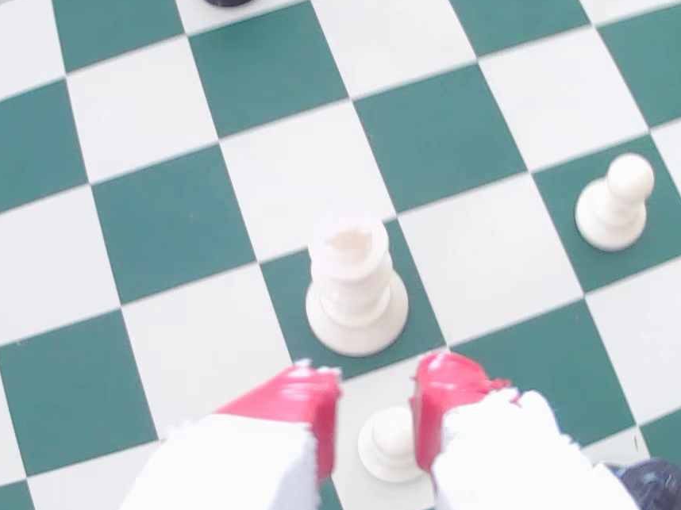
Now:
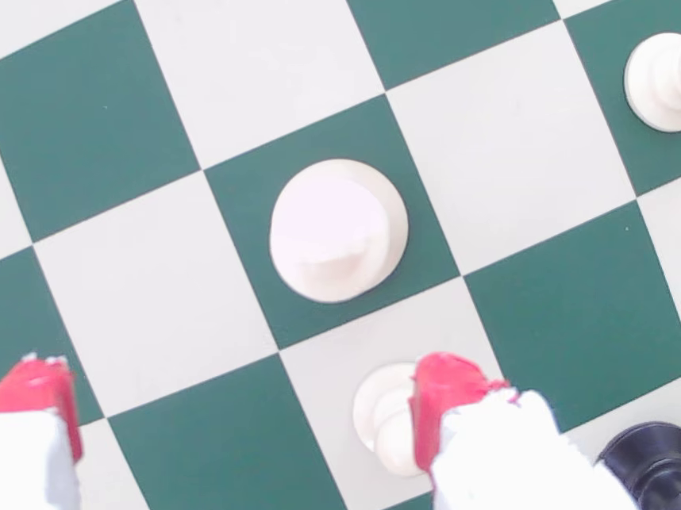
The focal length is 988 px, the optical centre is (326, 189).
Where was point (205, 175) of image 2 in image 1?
[260, 266]
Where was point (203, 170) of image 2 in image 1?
[258, 263]
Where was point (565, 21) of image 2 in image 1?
[532, 173]
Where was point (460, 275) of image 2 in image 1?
[446, 346]
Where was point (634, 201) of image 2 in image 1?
[582, 299]
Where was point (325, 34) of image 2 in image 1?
[356, 175]
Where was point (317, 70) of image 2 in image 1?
[346, 199]
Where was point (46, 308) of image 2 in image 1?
[125, 358]
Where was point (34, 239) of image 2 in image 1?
[122, 304]
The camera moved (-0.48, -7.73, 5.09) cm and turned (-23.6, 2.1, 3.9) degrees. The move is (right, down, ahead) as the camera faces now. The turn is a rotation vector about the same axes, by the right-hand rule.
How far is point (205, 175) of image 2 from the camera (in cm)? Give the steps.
Match in image 1: (260, 266)
Lens distortion: small
With the camera's turn undone = (260, 266) rotated by (23.6, -2.1, -3.9) degrees = (210, -148)
Disparity in y = -148 - 175 = -323 px
Pixels from centre = -148 - 189 = -337 px
Depth = (focal length * move down - pixels from centre * move ahead) / disparity = (988 * (-7.73) - (-337) * 5.09) / (-323) = (-7637.24 - (-1715.33)) / (-323) = -5921.91 / (-323) = 18.3 cm
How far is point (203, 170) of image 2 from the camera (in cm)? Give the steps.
Match in image 1: (258, 263)
Lens distortion: small
With the camera's turn undone = (258, 263) rotated by (23.6, -2.1, -3.9) degrees = (207, -151)
Disparity in y = -151 - 170 = -321 px
Pixels from centre = -151 - 189 = -340 px
Depth = (focal length * move down - pixels from centre * move ahead) / disparity = (988 * (-7.73) - (-340) * 5.09) / (-321) = (-7637.24 - (-1730.6)) / (-321) = -5906.64 / (-321) = 18.4 cm
